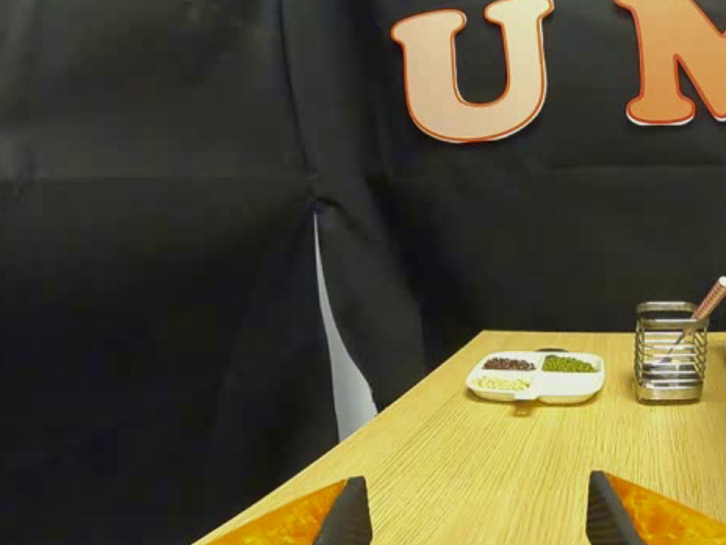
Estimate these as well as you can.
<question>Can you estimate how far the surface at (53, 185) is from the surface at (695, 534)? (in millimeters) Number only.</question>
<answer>728</answer>
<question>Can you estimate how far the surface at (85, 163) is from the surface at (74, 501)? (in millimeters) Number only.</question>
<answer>517</answer>
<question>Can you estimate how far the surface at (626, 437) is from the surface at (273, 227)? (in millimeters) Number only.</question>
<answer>728</answer>
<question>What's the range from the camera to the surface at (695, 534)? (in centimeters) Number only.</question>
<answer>8.4</answer>
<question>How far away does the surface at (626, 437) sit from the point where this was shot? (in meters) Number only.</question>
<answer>0.387</answer>
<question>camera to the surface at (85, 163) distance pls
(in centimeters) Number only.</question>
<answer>61.9</answer>
